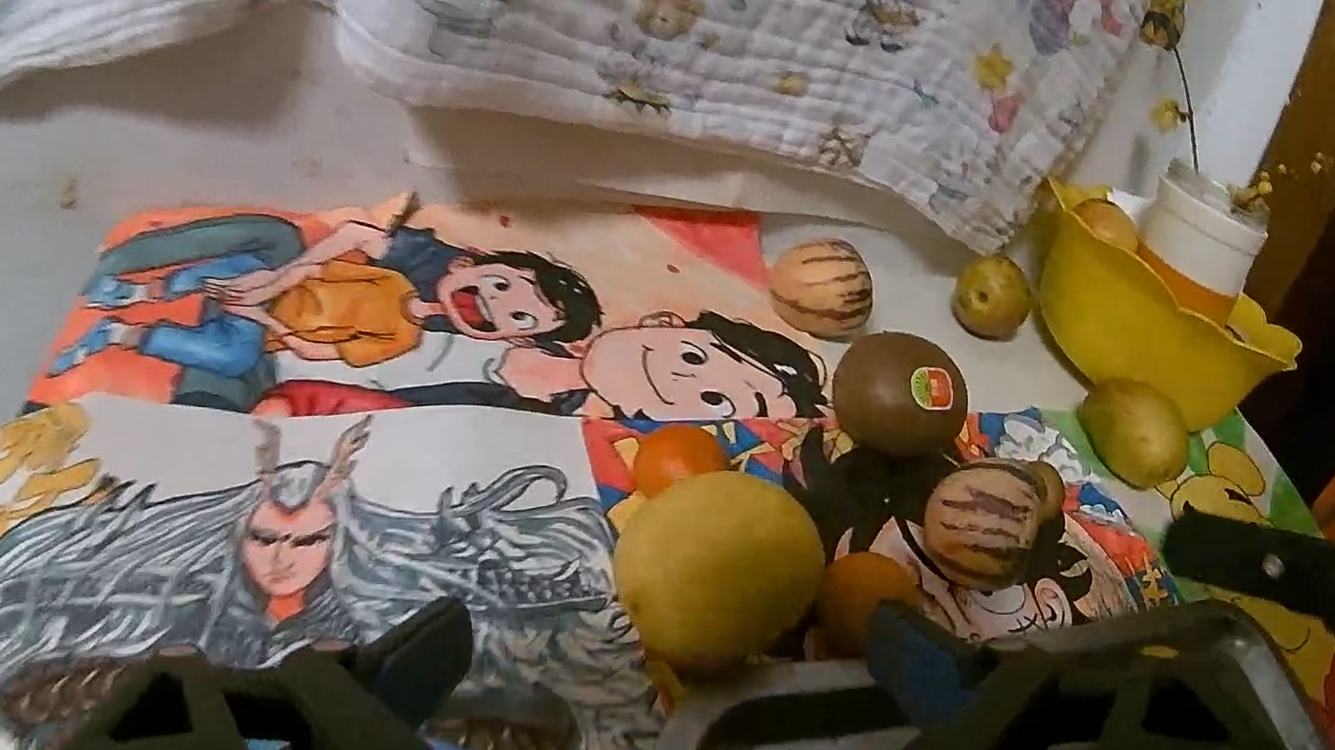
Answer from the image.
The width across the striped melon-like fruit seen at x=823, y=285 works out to 5.4 cm.
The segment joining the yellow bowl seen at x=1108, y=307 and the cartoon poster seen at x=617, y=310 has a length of 29.2 cm.
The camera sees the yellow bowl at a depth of 36.2 cm.
